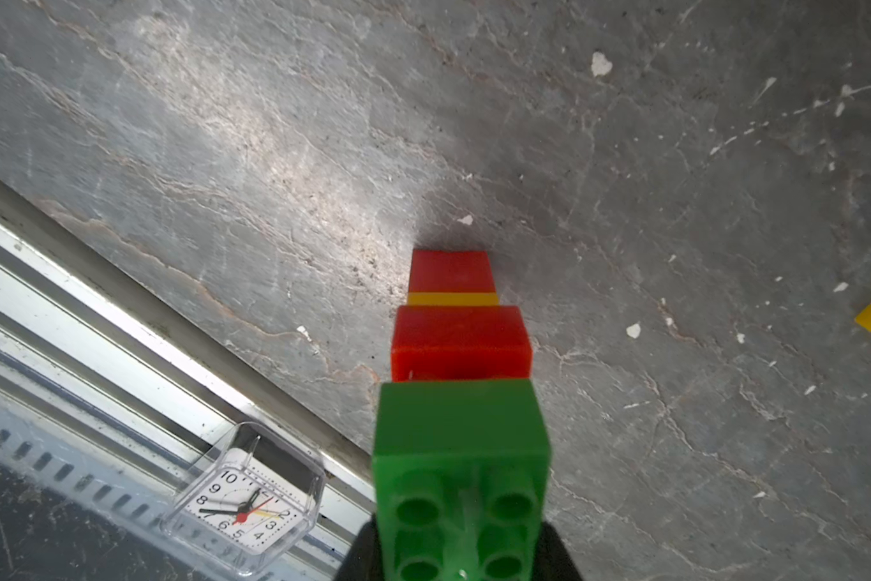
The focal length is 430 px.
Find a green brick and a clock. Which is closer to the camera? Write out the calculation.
Green brick: at (461, 439), depth ≈ 7.5 cm
Clock: at (244, 511), depth ≈ 21.7 cm
Depths: 7.5 < 21.7
Closer: green brick
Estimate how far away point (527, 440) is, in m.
0.076
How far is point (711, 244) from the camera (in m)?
0.189
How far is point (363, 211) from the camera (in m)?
0.175
